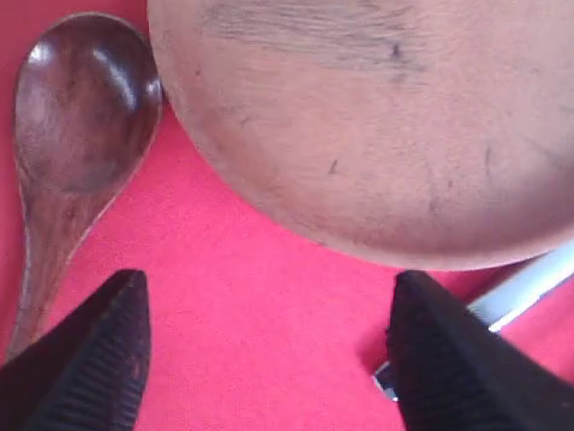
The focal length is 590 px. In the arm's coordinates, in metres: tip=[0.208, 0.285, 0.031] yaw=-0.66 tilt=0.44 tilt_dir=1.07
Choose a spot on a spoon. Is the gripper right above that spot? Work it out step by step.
Spoon: pixel (77, 136)
Spot straight below the gripper: (282, 281)
Error right in the picture ≈ -0.058 m
Error up in the picture ≈ 0.040 m
Picture right, in the arm's axes = (cos(yaw), sin(yaw)) = (cos(-0.66), sin(-0.66)) = (0.790, -0.613)
Picture up, in the arm's axes = (-sin(yaw), cos(yaw)) = (0.613, 0.790)
Move = error right × picture right + error up × picture up = -0.058 × (0.790, -0.613) + 0.040 × (0.613, 0.790) = (-0.021, 0.067) m
Target = tip + move = (0.208, 0.285) + (-0.021, 0.067) = (0.187, 0.352) m
Distance to move = √((-0.021)² + 0.067²) = 0.070 m
Lined up (within 0.02 m)? 0.070 ≥ 0.02, so no
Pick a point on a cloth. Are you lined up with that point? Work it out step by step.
Cloth: pixel (233, 292)
Spot straight below the gripper: (282, 281)
Error right in the picture ≈ -0.014 m
Error up in the picture ≈ -0.003 m
Picture right, in the arm's axes = (cos(yaw), sin(yaw)) = (cos(-0.66), sin(-0.66)) = (0.790, -0.613)
Picture up, in the arm's axes = (-sin(yaw), cos(yaw)) = (0.613, 0.790)
Move = error right × picture right + error up × picture up = -0.014 × (0.790, -0.613) + (-0.003) × (0.613, 0.790) = (-0.013, 0.006) m
Target = tip + move = (0.208, 0.285) + (-0.013, 0.006) = (0.195, 0.291) m
Distance to move = √((-0.013)² + 0.006²) = 0.014 m
Lined up (within 0.02 m)? 0.014 < 0.02, so yes
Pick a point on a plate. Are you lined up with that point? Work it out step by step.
Plate: pixel (402, 64)
Spot straight below the gripper: (282, 281)
Error right in the picture ≈ 0.033 m
Error up in the picture ≈ 0.062 m
Picture right, in the arm's axes = (cos(yaw), sin(yaw)) = (cos(-0.66), sin(-0.66)) = (0.790, -0.613)
Picture up, in the arm's axes = (-sin(yaw), cos(yaw)) = (0.613, 0.790)
Move = error right × picture right + error up × picture up = 0.033 × (0.790, -0.613) + 0.062 × (0.613, 0.790) = (0.064, 0.029) m
Target = tip + move = (0.208, 0.285) + (0.064, 0.029) = (0.272, 0.314) m
Distance to move = √(0.064² + 0.029²) = 0.070 m
Lined up (within 0.02 m)? 0.070 ≥ 0.02, so no
